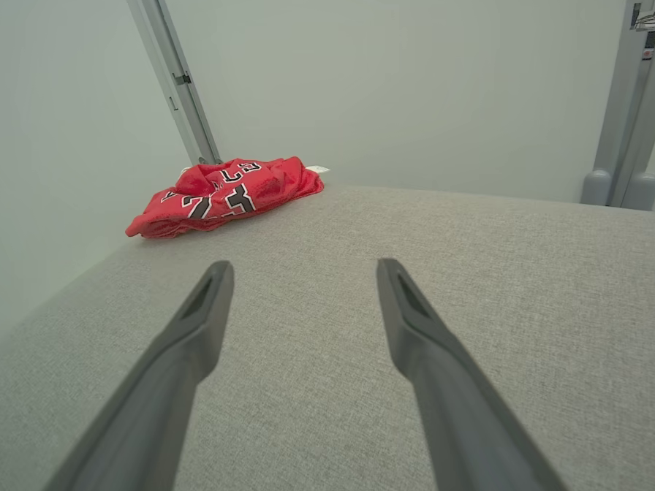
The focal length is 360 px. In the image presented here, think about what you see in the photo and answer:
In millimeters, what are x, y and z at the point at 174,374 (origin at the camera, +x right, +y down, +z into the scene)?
(-31, 26, 70)

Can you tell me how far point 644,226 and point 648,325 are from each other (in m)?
0.145

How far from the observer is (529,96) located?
0.667m

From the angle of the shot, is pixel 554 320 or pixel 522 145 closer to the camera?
pixel 554 320

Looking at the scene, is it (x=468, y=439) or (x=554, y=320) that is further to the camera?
(x=554, y=320)

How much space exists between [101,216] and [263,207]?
577 millimetres

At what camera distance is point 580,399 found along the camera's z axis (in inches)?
8.74

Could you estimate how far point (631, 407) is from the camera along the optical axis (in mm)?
213

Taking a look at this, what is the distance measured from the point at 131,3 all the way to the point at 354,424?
3.382ft

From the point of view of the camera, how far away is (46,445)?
0.897 feet

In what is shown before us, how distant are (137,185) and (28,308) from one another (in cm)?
38.2

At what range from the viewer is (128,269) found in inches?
17.68

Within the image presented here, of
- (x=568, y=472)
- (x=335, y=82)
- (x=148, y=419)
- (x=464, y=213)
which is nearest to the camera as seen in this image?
(x=148, y=419)

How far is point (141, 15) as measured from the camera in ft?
2.725

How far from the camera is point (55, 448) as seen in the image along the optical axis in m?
0.269

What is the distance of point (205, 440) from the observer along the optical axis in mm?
246

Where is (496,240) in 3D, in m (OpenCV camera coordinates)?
(0.159, -0.005, 0.358)

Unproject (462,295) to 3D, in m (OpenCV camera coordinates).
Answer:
(0.108, 0.041, 0.302)

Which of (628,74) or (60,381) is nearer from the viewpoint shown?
(60,381)

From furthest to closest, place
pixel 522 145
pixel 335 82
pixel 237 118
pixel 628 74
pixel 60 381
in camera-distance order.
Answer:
pixel 237 118 → pixel 335 82 → pixel 522 145 → pixel 628 74 → pixel 60 381

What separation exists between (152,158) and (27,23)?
38.1 centimetres

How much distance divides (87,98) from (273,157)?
0.483 metres

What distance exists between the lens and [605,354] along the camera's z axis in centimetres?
24.2
